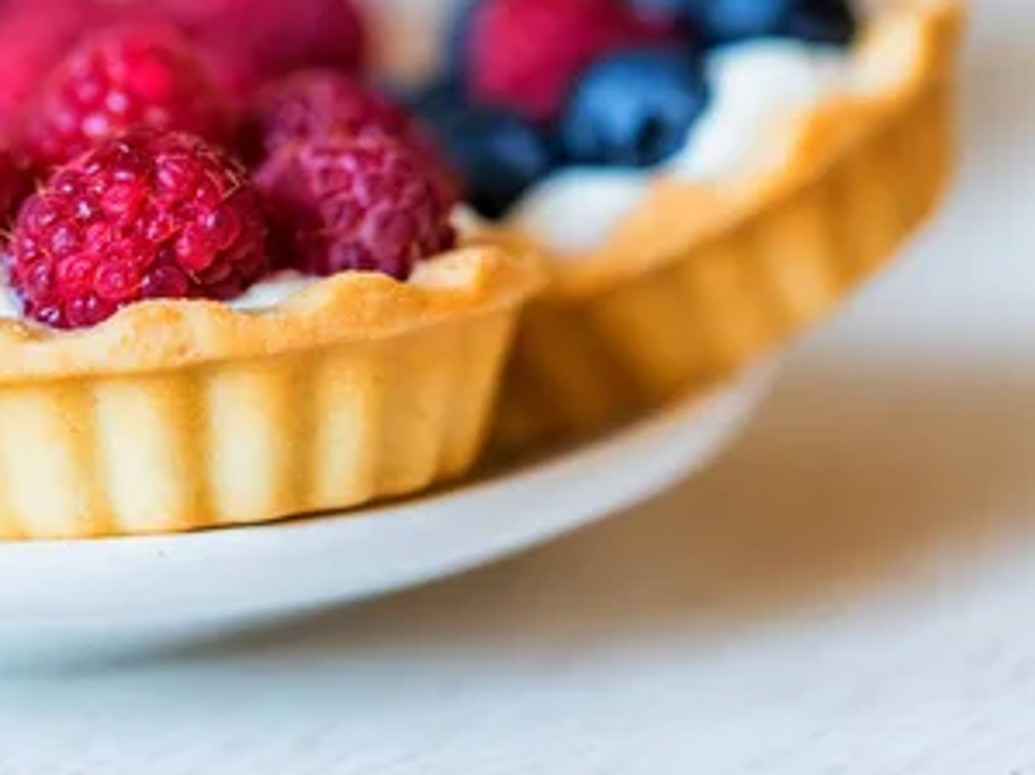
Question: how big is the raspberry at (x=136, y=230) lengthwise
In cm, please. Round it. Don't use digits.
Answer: two centimetres

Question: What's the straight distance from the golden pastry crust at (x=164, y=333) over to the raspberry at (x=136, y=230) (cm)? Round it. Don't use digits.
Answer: one centimetre

